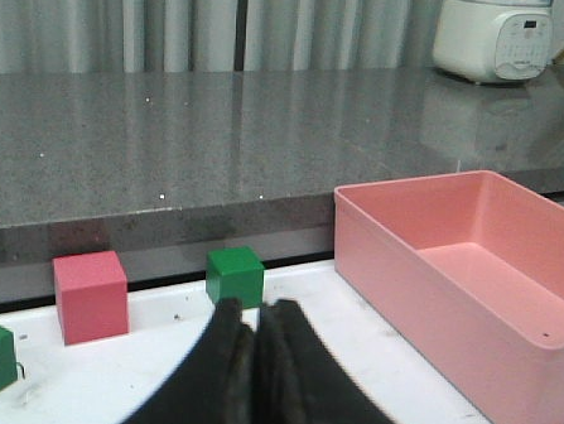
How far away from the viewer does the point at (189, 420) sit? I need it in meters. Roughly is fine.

That's 0.07 meters.

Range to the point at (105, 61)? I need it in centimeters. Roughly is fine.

It's about 116 centimeters away.

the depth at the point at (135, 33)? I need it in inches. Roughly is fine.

The point at (135, 33) sits about 45 inches away.

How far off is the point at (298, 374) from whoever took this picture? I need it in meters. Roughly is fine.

The point at (298, 374) sits about 0.09 meters away.

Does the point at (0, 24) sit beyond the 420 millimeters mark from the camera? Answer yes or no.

Yes

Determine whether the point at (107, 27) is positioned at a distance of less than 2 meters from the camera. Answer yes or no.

Yes

